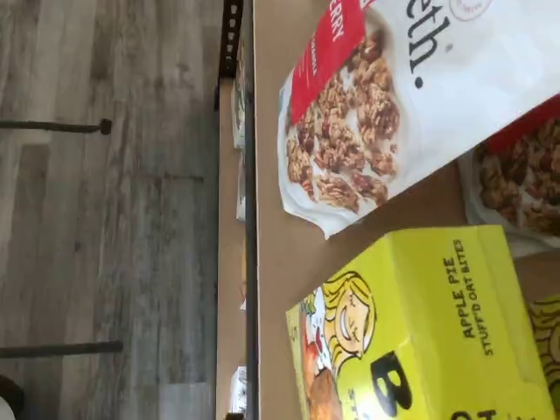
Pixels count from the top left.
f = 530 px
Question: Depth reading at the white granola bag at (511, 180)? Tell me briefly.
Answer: Around 32.5 cm.

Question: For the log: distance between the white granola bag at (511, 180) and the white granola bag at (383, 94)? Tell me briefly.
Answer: It's about 13.2 cm.

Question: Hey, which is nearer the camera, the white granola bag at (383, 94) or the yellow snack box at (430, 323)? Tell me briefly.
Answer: Closer: the yellow snack box

